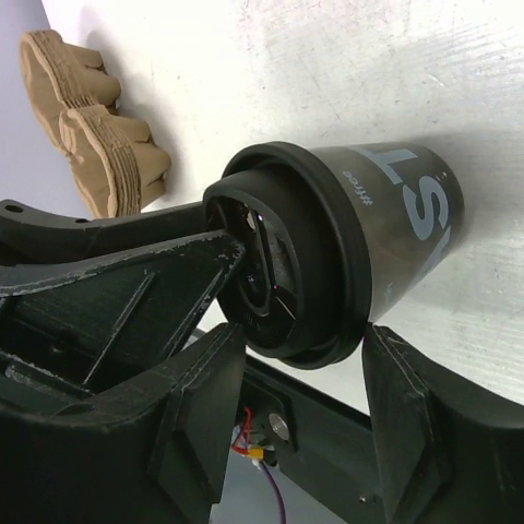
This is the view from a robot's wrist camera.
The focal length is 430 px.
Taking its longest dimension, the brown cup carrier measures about 20 centimeters.
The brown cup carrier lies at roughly 37 centimeters from the camera.
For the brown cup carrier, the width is 8 centimeters.
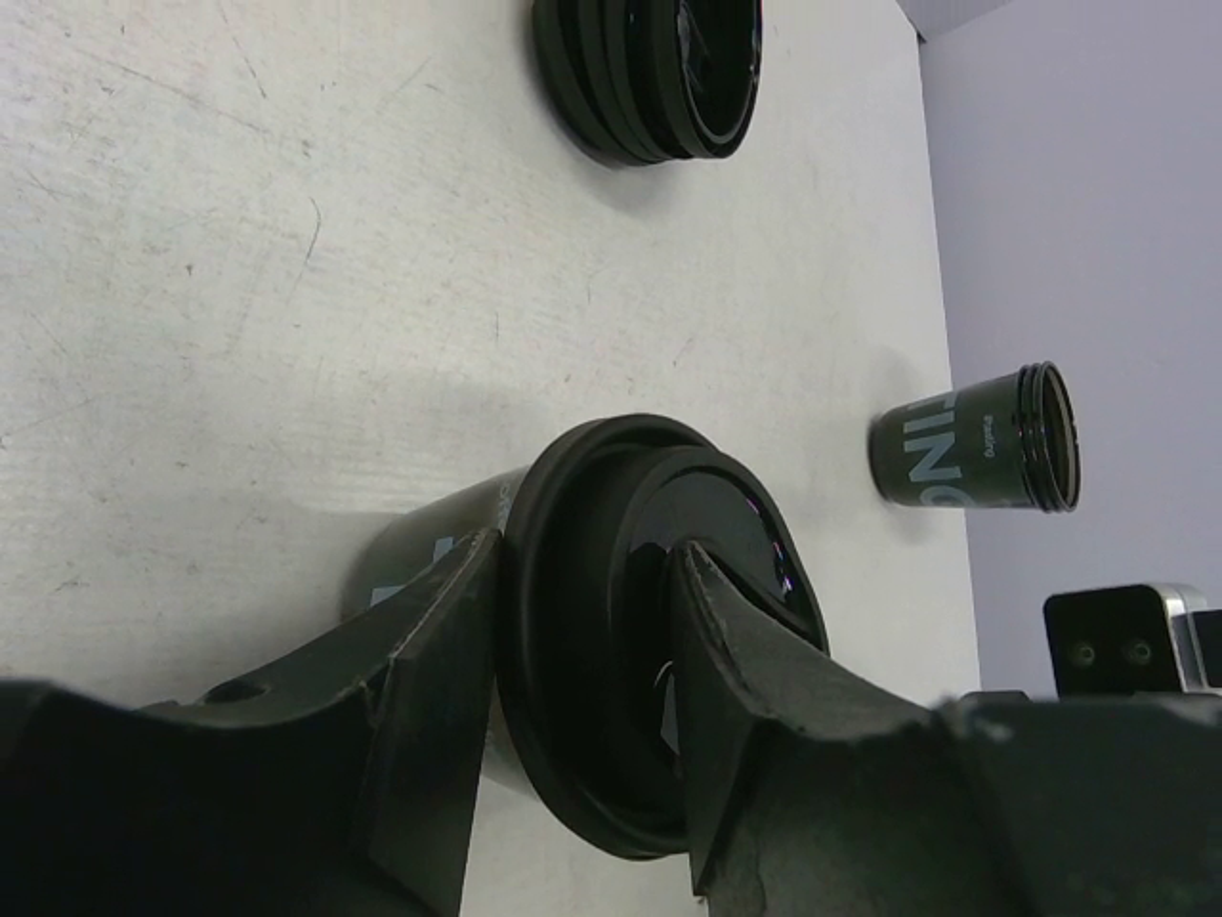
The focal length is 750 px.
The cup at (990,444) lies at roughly 42 centimeters from the camera.
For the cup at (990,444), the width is 7 centimeters.
